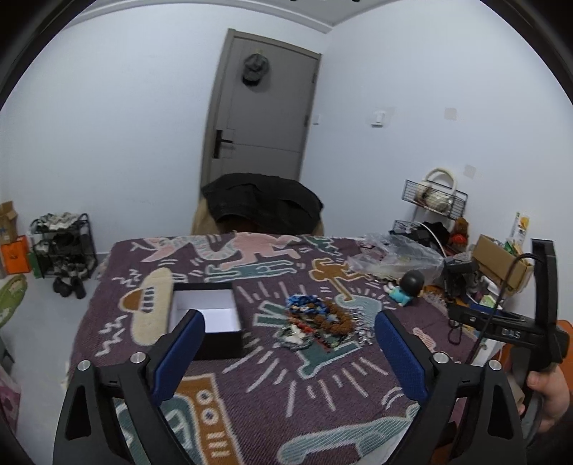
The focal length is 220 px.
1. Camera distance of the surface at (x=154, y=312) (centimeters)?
approximately 33.0 cm
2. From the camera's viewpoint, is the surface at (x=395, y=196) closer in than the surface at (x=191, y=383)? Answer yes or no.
no
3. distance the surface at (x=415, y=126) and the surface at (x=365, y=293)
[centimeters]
approximately 95.4 cm
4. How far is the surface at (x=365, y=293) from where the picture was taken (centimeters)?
approximately 50.6 cm
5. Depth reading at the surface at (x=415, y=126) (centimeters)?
approximately 87.4 cm
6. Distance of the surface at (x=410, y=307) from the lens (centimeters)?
approximately 46.7 cm
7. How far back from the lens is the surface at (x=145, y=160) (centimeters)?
approximately 134.6 cm
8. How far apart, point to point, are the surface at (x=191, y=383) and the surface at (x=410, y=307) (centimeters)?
approximately 48.9 cm
